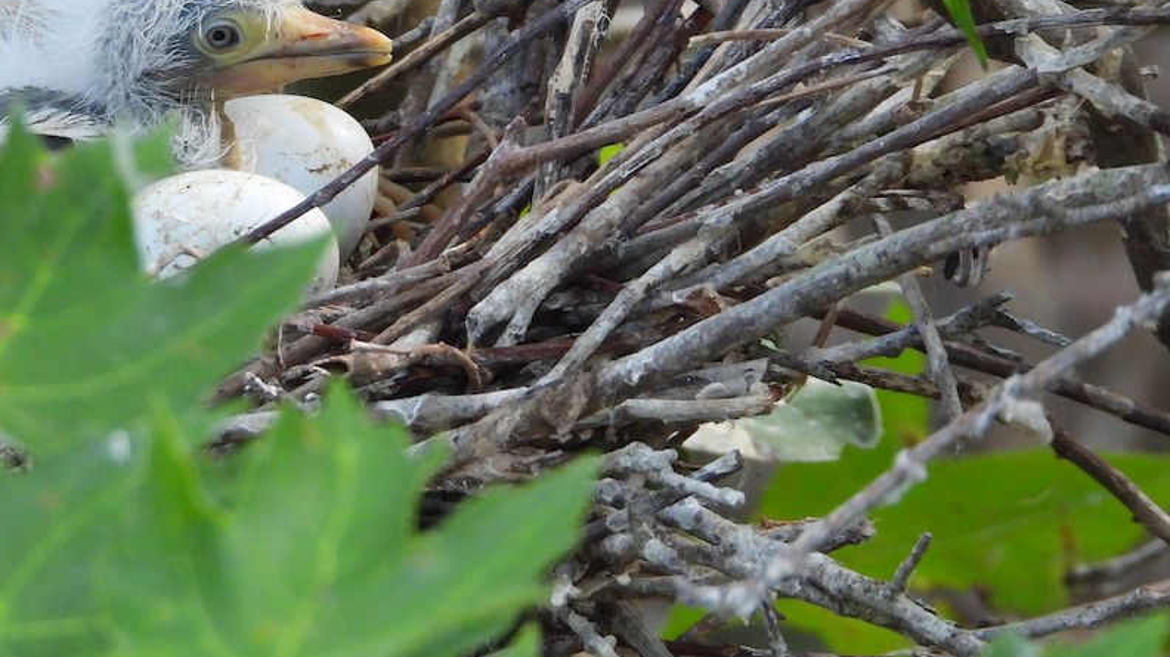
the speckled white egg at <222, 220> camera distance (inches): 23
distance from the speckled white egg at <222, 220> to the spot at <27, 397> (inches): 8
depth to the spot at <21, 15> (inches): 28
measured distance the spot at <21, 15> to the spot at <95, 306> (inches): 13
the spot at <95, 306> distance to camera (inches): 15
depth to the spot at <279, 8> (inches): 27
